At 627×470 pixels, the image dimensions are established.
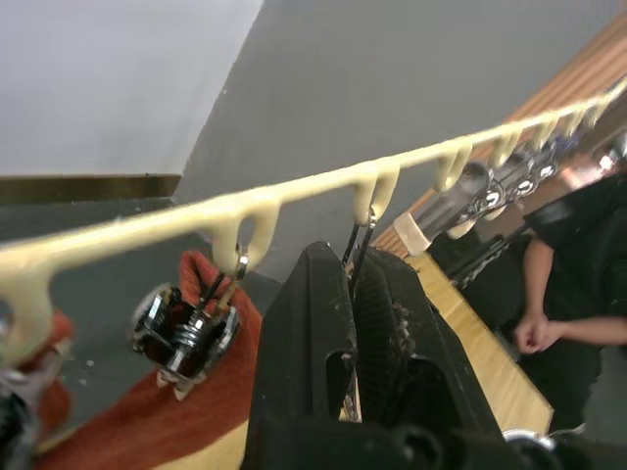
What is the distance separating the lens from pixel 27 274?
0.237 ft

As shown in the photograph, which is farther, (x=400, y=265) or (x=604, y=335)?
(x=604, y=335)

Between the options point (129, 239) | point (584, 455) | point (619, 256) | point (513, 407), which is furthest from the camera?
point (619, 256)

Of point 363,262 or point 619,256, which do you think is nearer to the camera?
point 363,262

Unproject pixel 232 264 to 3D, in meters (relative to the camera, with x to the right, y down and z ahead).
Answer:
(-0.019, 0.007, 0.090)

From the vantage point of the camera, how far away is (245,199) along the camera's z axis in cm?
7.9

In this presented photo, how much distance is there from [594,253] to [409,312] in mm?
1068

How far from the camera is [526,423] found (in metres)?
0.439

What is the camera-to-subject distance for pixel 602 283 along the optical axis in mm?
913

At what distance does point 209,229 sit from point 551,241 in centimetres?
107.3

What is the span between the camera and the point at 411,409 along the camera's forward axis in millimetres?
65

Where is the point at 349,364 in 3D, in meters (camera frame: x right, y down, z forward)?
(0.006, 0.021, 0.063)

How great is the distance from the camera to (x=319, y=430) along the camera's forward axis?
50 millimetres

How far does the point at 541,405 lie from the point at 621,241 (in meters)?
0.632

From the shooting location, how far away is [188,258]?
0.157m

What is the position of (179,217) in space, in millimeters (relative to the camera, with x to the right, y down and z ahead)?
(-25, -3, 73)

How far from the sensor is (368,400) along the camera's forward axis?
0.069 meters

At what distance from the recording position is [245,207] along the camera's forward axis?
7.8 centimetres

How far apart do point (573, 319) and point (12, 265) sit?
3.745 feet

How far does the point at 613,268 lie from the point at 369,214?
3.501 feet

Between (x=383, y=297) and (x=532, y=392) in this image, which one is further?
(x=532, y=392)

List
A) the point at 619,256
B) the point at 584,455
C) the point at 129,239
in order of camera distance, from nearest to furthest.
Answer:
the point at 584,455, the point at 129,239, the point at 619,256
